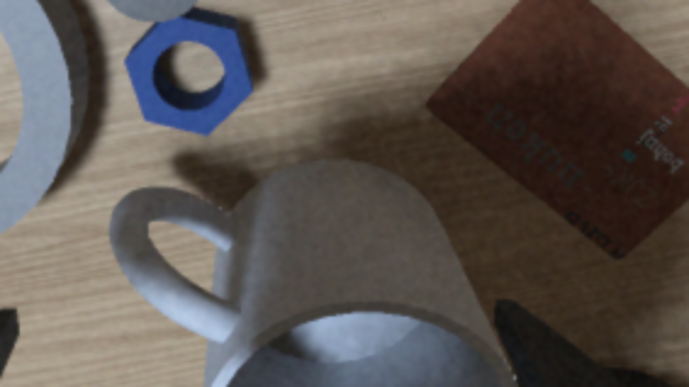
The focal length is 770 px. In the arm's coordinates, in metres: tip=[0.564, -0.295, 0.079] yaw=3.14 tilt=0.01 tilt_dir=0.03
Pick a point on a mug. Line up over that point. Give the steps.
Mug: pixel (344, 371)
Spot straight below the gripper: (254, 130)
Offset right in the image ≈ 0.028 m
Offset up in the image ≈ -0.083 m
Image right, in the arm's axes = (cos(yaw), sin(yaw)) = (cos(3.14), sin(3.14)) = (-1.000, 0.002)
Image up, in the arm's axes = (-sin(yaw), cos(yaw)) = (-0.002, -1.000)
Move = offset right × image right + offset up × image up = 0.028 × (-1.000, 0.002) + (-0.083) × (-0.002, -1.000) = (-0.028, 0.083) m
New position = tip + move = (0.564, -0.295) + (-0.028, 0.083) = (0.536, -0.212) m
Length of the move = √((-0.028)² + 0.083²) = 0.088 m
Lined up before the move (within 0.02 m)? 0.088 ≥ 0.02, so no
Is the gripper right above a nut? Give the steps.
Nut: pixel (178, 101)
Spot straight below the gripper: (254, 130)
Offset right in the image ≈ -0.021 m
Offset up in the image ≈ 0.014 m
Image right, in the arm's axes = (cos(yaw), sin(yaw)) = (cos(3.14), sin(3.14)) = (-1.000, 0.002)
Image up, in the arm's axes = (-sin(yaw), cos(yaw)) = (-0.002, -1.000)
Move = offset right × image right + offset up × image up = -0.021 × (-1.000, 0.002) + 0.014 × (-0.002, -1.000) = (0.021, -0.014) m
New position = tip + move = (0.564, -0.295) + (0.021, -0.014) = (0.585, -0.309) m
Length of the move = √(0.021² + (-0.014)²) = 0.025 m
Lined up (within 0.02 m)? 0.025 ≥ 0.02, so no
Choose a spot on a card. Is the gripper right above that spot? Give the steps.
Card: pixel (585, 118)
Spot straight below the gripper: (254, 130)
Offset right in the image ≈ 0.101 m
Offset up in the image ≈ 0.002 m
Image right, in the arm's axes = (cos(yaw), sin(yaw)) = (cos(3.14), sin(3.14)) = (-1.000, 0.002)
Image up, in the arm's axes = (-sin(yaw), cos(yaw)) = (-0.002, -1.000)
Move = offset right × image right + offset up × image up = 0.101 × (-1.000, 0.002) + 0.002 × (-0.002, -1.000) = (-0.101, -0.002) m
New position = tip + move = (0.564, -0.295) + (-0.101, -0.002) = (0.463, -0.297) m
Length of the move = √((-0.101)² + (-0.002)²) = 0.101 m
Lined up (within 0.02 m)? 0.101 ≥ 0.02, so no
